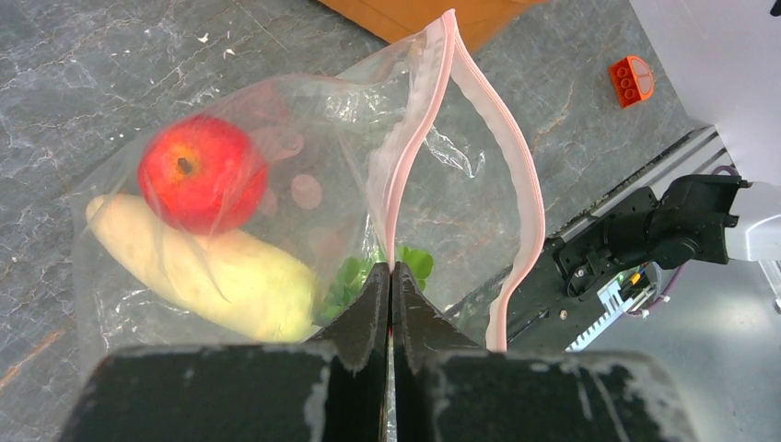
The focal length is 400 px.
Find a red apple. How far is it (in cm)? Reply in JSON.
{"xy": [202, 168], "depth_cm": 30.6}
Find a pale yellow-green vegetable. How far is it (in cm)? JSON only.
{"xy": [223, 275], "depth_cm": 30.8}
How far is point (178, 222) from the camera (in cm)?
30.5
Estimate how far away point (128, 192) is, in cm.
31.3
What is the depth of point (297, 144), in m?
0.36
